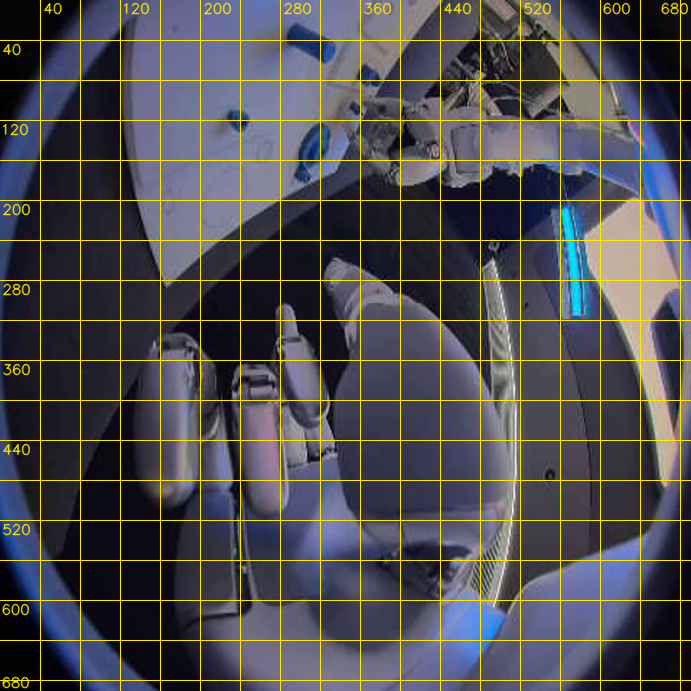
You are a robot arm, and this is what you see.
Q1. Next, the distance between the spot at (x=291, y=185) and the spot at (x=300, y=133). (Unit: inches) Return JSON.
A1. {"answer_in": 3.4}

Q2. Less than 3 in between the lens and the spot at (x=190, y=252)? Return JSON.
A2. {"answer": false}

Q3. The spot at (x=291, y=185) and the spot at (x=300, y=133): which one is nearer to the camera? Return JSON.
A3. {"answer": "spot at (x=300, y=133)"}

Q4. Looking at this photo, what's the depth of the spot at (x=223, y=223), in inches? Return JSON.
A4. {"answer_in": 7.5}

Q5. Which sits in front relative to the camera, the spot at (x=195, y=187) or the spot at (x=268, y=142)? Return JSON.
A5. {"answer": "spot at (x=195, y=187)"}

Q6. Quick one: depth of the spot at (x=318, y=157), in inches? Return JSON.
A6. {"answer_in": 9.5}

